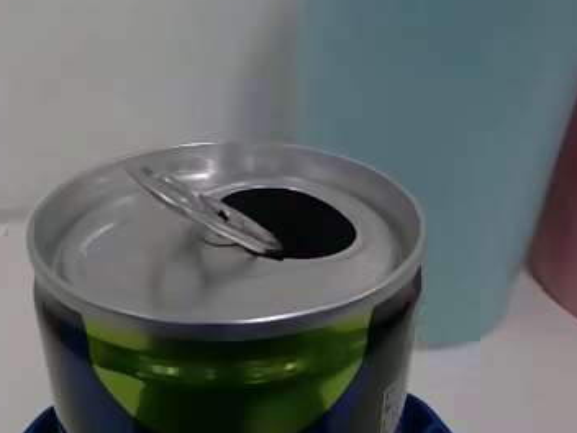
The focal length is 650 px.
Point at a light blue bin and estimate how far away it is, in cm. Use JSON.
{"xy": [469, 69], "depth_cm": 29.2}
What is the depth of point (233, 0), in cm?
43.2
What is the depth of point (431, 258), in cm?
34.2
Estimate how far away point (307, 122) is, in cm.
35.7
